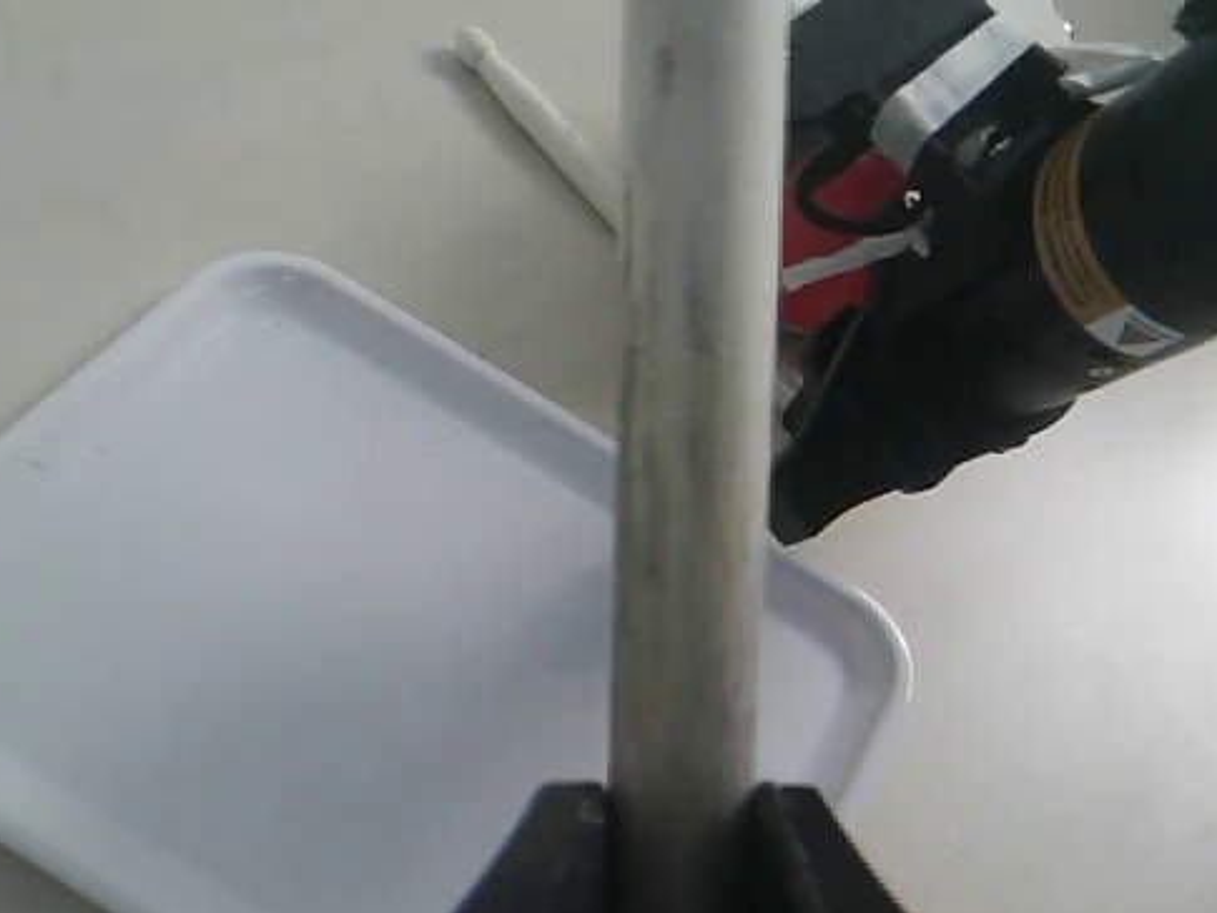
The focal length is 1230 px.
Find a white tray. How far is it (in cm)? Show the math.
Position in the image: (244, 638)
Opposite edges: (88, 893), (444, 341)
Size in the image = sqrt((444 - 88)^2 + (893 - 341)^2) = 657 px
Real size ≈ 19.5 cm
Depth = focal length * real size / size in the image = 1230 * 19.5 / 657 = 36.5 cm
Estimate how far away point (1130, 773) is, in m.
0.397
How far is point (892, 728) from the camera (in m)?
0.379
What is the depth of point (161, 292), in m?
0.400
